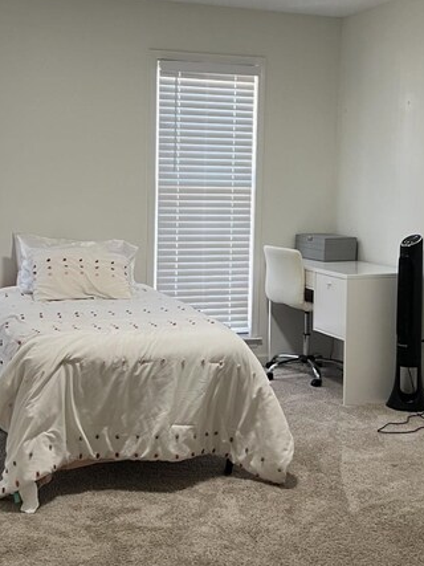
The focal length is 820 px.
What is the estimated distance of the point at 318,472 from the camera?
3984 millimetres

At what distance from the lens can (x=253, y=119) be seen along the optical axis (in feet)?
19.5

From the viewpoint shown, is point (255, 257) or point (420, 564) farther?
point (255, 257)

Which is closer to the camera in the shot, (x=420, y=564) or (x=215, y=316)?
(x=420, y=564)

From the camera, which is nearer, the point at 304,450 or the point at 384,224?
the point at 304,450

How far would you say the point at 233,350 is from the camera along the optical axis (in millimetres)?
3841

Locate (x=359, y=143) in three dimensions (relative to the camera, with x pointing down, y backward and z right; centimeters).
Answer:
(-100, -589, 106)

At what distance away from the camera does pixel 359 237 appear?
5.94 meters

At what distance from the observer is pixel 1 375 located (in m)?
3.67

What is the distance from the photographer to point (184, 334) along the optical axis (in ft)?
12.7

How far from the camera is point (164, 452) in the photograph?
3.72 m

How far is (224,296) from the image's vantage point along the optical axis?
19.8 feet

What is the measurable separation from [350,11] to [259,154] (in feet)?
3.92

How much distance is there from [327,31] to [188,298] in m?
2.23

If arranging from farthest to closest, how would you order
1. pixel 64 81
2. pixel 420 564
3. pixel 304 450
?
pixel 64 81 > pixel 304 450 > pixel 420 564

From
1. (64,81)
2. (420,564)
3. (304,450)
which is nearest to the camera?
(420,564)

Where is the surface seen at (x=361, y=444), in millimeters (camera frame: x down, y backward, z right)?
(854, -4401, 790)

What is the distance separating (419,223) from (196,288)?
5.44 ft

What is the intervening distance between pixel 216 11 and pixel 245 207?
4.62 feet

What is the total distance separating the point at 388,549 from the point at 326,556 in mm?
255

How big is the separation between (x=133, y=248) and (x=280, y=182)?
1282 millimetres

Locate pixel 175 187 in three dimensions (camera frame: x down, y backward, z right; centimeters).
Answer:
(-68, -580, -26)

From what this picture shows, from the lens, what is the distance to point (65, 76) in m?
5.35
